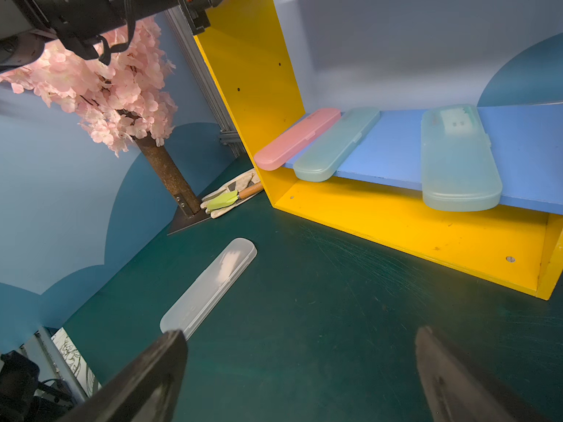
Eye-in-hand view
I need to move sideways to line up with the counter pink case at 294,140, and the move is 1.2 cm to the left.
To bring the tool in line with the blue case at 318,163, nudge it right.
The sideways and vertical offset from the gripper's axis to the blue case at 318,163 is 3.0 cm to the right and 3.6 cm down.
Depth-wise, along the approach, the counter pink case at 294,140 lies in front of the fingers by 44.0 cm.
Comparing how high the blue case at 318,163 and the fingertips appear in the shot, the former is higher.
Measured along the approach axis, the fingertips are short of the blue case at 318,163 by 33.1 cm.
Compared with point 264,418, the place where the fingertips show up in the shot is higher.
